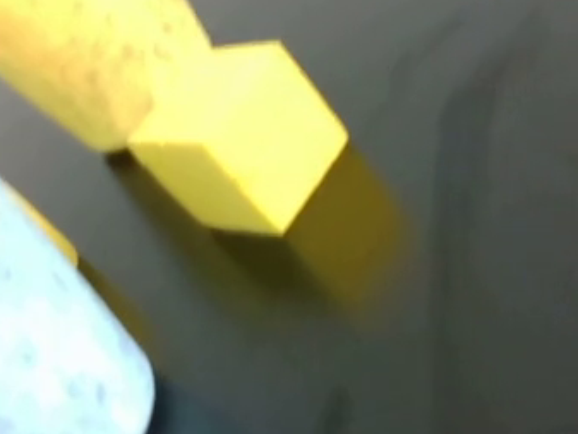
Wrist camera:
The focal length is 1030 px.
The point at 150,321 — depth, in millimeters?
270
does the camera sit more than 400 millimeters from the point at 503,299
No
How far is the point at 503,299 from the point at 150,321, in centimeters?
10.4
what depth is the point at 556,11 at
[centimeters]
25.6
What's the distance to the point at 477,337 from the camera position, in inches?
7.8
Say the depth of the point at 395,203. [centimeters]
24.2
